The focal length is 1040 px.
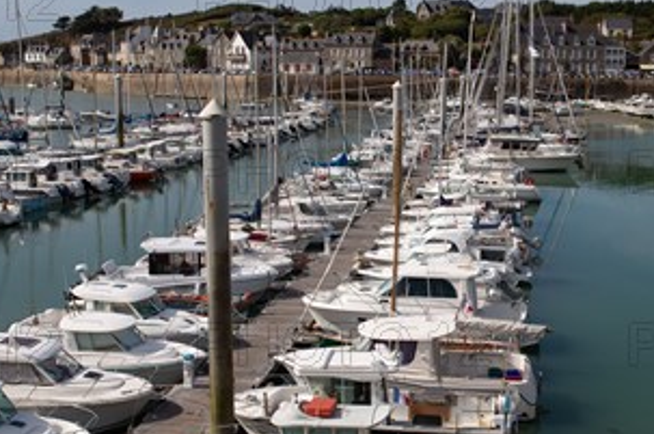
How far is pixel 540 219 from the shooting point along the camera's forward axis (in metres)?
47.8

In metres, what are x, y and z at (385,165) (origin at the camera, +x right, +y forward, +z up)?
(3.22, 57.06, 2.84)

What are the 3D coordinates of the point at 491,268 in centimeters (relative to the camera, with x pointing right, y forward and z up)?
(432, 2712, -137)

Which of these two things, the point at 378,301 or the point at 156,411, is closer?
the point at 156,411

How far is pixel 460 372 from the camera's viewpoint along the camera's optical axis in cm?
2004

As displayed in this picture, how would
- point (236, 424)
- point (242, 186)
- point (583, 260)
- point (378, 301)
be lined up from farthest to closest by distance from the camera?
point (242, 186), point (583, 260), point (378, 301), point (236, 424)

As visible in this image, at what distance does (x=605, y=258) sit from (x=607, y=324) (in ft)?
34.0

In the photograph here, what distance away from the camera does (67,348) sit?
21680mm

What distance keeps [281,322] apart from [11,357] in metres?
7.37

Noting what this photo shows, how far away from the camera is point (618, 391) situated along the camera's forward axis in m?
22.8

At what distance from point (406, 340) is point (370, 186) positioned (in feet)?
97.7

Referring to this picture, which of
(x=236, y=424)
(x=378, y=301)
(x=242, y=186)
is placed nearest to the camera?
(x=236, y=424)

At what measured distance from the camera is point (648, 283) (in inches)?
1335

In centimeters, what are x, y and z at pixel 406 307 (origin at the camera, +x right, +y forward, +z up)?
(185, 2397, -210)

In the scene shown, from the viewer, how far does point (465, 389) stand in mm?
18188

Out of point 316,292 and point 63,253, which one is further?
point 63,253

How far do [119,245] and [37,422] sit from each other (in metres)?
25.4

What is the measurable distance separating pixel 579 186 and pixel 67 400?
4602 centimetres

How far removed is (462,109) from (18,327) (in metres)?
44.1

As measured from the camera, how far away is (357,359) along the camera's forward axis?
17641mm

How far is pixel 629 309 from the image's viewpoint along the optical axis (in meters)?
30.2

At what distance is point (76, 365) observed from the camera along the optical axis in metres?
20.1

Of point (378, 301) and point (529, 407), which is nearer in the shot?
point (529, 407)
